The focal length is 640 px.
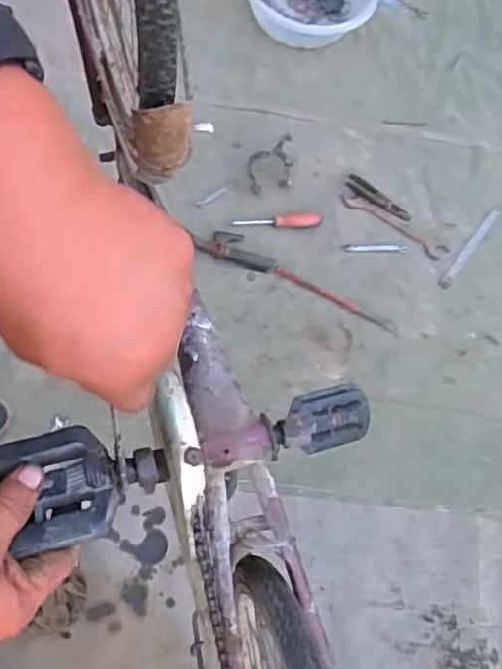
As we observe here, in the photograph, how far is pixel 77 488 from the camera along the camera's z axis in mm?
377

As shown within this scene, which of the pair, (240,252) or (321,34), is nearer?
(240,252)

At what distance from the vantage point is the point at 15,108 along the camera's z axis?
0.780 ft

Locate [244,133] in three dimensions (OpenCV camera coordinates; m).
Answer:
(-0.015, -0.441, 1.430)

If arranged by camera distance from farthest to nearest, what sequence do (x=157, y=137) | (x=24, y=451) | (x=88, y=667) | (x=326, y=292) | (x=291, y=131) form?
(x=291, y=131) → (x=326, y=292) → (x=88, y=667) → (x=157, y=137) → (x=24, y=451)

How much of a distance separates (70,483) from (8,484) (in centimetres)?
3.5

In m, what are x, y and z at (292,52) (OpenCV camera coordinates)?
(0.096, -0.662, 1.539)

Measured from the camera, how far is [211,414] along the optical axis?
57.1cm

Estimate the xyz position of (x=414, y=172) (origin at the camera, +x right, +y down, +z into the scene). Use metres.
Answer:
(0.353, -0.350, 1.417)

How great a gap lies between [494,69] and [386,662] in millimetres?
1288

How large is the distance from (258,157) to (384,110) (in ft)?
1.12

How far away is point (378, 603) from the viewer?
1086mm

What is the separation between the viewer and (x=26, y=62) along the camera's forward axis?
0.25 metres

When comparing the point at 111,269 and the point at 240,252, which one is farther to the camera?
the point at 240,252

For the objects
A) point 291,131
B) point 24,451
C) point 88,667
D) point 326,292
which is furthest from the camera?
point 291,131

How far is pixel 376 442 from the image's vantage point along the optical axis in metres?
1.20

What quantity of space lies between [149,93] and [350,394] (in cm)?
39.0

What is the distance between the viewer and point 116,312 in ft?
0.88

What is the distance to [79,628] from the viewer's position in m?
1.03

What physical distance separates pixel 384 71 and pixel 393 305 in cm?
60.3

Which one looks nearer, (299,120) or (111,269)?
(111,269)

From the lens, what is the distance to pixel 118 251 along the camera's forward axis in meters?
0.27
